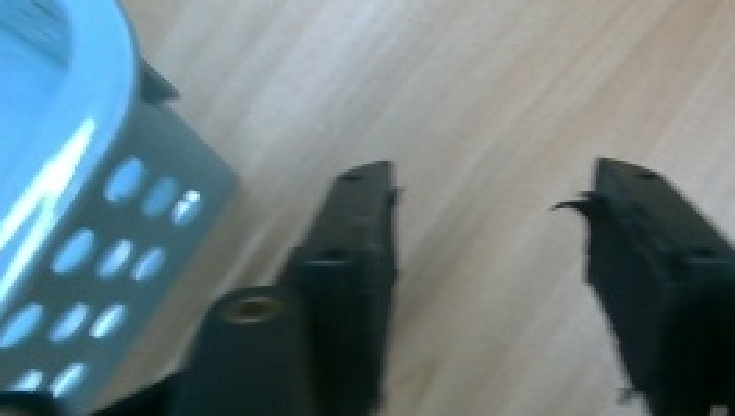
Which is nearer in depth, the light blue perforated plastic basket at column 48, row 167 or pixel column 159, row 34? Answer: light blue perforated plastic basket at column 48, row 167
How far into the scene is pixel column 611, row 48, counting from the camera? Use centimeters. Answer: 16.4
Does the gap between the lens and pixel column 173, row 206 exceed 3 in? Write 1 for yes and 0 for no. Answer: 1
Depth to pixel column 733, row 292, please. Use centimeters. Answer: 7.2
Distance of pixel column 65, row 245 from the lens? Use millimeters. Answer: 109
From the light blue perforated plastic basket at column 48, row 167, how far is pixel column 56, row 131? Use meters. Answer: 0.005
